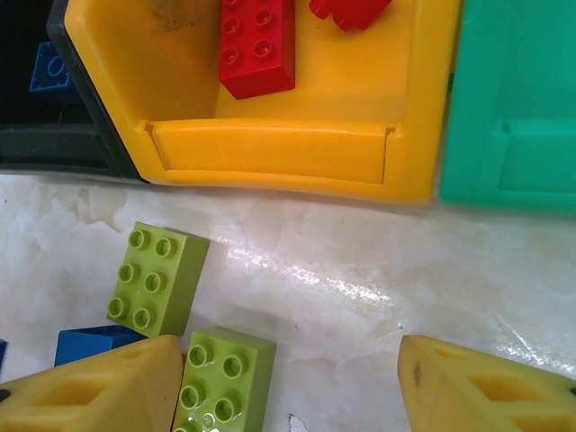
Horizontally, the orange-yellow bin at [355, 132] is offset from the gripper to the right.
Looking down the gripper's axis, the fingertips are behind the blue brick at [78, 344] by 45 millimeters.
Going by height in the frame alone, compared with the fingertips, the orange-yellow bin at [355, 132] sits higher.
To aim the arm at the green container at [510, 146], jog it 60 millimeters right and 49 millimeters up.
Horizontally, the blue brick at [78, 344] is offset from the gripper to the left.
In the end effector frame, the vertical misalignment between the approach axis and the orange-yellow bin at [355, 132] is 48 millimeters up.
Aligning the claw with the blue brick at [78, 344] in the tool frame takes 91 millimeters left and 42 millimeters down.
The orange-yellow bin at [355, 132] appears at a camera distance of 113 millimeters.
